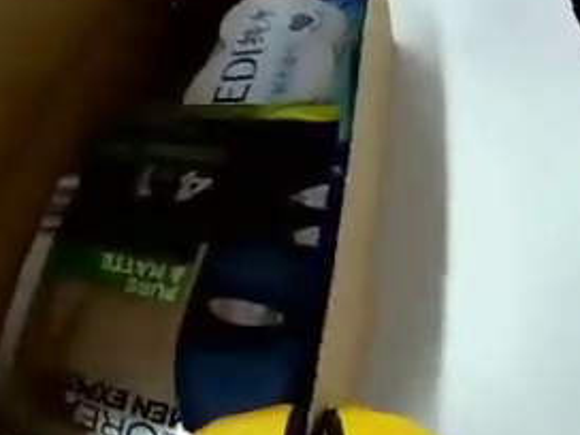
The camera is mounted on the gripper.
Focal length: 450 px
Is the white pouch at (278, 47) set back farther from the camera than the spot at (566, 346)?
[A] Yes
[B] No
[A]
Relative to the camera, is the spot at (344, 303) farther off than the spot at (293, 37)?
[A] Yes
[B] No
[B]
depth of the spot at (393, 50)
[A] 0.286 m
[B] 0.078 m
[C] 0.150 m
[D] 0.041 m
[A]
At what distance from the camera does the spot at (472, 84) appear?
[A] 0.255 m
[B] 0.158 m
[A]
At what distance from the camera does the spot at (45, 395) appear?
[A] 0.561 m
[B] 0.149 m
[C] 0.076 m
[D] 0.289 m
[B]
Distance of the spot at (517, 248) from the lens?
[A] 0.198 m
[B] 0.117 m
[A]
